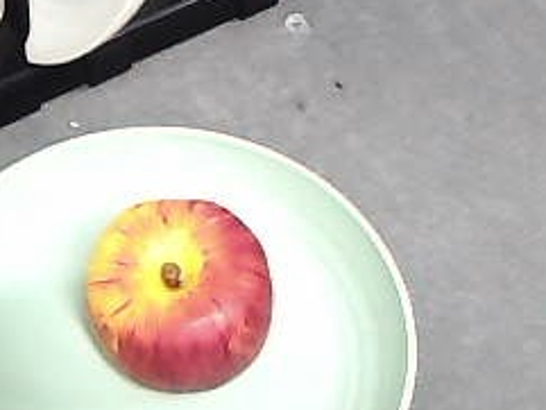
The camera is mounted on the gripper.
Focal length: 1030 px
Report the depth value at the apple.
=> 15 inches.
Before the grasp: does the apple fit within a 6 inches grip aperture? Answer yes or no.
=> Yes.
